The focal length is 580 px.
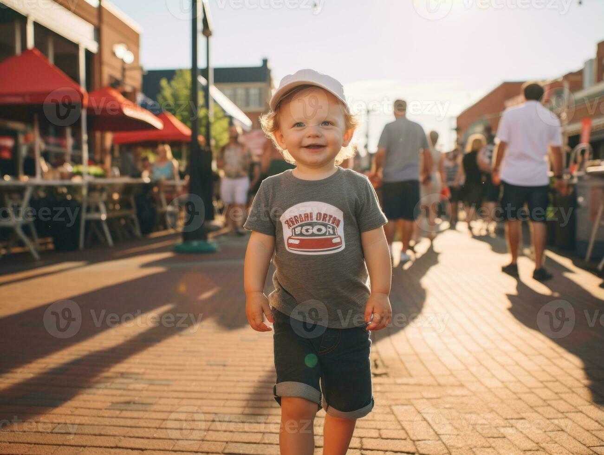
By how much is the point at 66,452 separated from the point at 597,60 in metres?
35.7

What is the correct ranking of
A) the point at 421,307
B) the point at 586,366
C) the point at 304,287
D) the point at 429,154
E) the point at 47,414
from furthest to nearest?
the point at 429,154, the point at 421,307, the point at 586,366, the point at 47,414, the point at 304,287

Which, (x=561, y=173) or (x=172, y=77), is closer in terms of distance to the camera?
(x=561, y=173)

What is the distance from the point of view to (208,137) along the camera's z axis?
11.3 meters

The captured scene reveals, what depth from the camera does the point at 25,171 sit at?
13.0 meters

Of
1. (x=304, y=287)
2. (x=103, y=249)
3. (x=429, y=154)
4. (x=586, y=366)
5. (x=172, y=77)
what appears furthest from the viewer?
(x=172, y=77)

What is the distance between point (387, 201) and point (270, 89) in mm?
48794

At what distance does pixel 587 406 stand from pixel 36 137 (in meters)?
9.56

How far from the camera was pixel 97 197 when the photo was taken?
977 centimetres

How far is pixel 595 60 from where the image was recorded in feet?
107

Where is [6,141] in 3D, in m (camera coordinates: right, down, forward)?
(-6.49, -1.89, 12.73)

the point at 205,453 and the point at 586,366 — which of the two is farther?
the point at 586,366

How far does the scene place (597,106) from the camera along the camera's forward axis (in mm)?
30312

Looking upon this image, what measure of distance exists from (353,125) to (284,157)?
357mm

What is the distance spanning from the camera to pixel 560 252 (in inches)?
338

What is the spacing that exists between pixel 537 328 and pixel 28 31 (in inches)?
524

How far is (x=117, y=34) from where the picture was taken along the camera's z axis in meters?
19.3

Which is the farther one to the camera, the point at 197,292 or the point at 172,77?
the point at 172,77

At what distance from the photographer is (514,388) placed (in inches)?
118

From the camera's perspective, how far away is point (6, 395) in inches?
115

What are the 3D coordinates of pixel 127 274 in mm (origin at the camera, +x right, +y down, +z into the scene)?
(-2020, 547, 6723)

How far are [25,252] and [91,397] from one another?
6.94 meters

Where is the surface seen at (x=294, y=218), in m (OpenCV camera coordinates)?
(-0.03, -0.03, 2.00)
